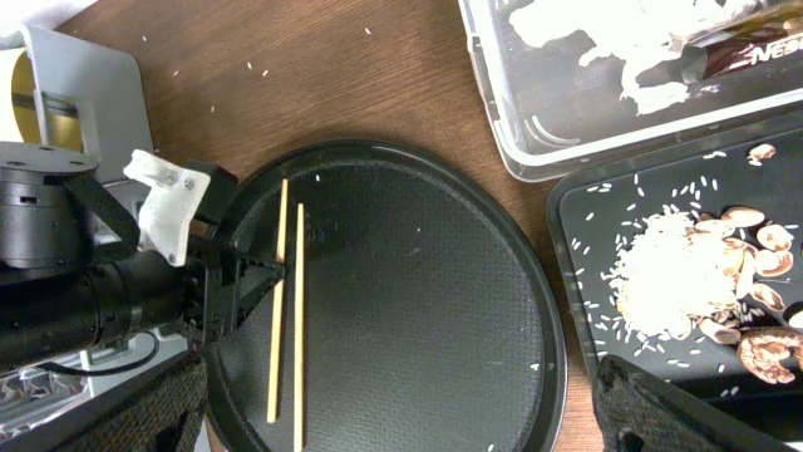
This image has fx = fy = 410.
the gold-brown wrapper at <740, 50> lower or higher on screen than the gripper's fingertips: Higher.
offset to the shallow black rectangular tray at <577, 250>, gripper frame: 13.4 cm to the right, 7.4 cm down and 20.0 cm forward.
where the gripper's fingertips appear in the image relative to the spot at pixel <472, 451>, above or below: Above.
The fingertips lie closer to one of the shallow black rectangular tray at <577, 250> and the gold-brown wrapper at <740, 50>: the shallow black rectangular tray.
